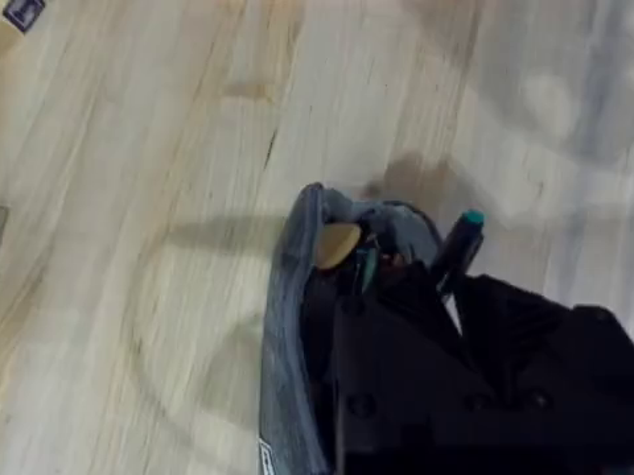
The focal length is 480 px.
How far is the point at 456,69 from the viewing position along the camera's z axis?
1.239ft

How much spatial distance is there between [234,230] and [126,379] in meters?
0.13

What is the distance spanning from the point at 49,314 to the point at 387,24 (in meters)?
0.34

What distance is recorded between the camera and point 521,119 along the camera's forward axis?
375 millimetres

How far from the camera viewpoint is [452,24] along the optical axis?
38.1cm

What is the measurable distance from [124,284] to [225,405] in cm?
11.5

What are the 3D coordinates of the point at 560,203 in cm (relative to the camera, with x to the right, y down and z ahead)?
(18.9, -2.6, 36.9)

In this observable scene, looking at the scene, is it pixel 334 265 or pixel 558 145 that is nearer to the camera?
pixel 334 265

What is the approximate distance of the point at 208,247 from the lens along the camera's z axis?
0.36m

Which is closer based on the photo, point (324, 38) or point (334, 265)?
point (334, 265)

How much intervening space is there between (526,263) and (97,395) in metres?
0.33

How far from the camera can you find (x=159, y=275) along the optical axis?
35.6 centimetres

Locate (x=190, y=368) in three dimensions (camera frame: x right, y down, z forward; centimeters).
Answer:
(-9.1, 9.5, 35.0)

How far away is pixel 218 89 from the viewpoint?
37.1 centimetres

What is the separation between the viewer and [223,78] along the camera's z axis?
1.222 feet

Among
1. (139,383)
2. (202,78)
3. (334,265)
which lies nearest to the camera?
(334,265)

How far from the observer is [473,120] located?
0.37 metres
